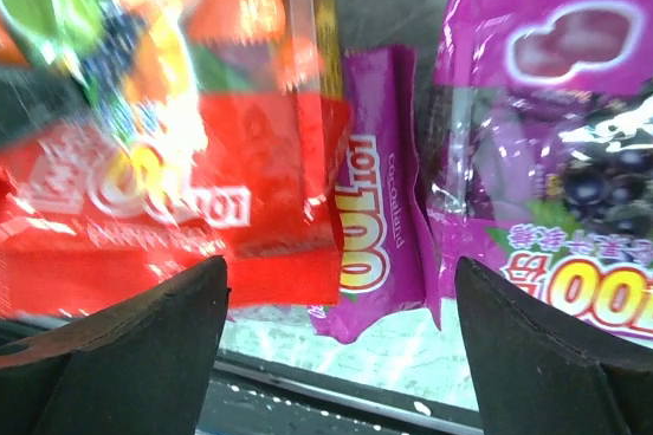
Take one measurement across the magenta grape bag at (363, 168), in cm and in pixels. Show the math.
Physical size ≈ 11.7 cm
Edge pixels: (355, 54), (375, 320)
Apparent size = √((375 − 355)² + (320 − 54)²) = 267 px
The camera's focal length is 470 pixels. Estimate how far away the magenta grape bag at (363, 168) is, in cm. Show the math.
Depth = focal length × physical size / apparent size = 470 × 11.7 / 267 = 20.6 cm
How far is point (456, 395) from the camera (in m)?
0.296
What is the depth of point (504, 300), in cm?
10.3
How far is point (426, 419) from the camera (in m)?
0.315
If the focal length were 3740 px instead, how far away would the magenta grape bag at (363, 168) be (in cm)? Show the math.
Depth = focal length × physical size / apparent size = 3740 × 11.7 / 267 = 163.9 cm
